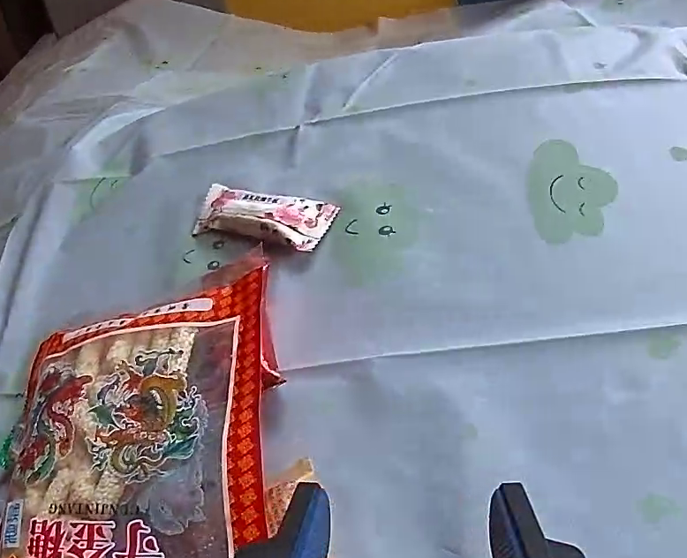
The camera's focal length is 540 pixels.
- Give the depth of the spot at pixel (443, 152) relative to the camera.
- 28.7 cm from the camera.
- Where along the depth axis is the spot at pixel (648, 161), counting from the camera?
- It's 24.3 cm away.
- What's farther from the viewpoint: the spot at pixel (209, 309) or the spot at pixel (260, 112)?
- The spot at pixel (260, 112) sits farther back.
- what depth is the spot at pixel (148, 135) at
- 39.2 cm or so.
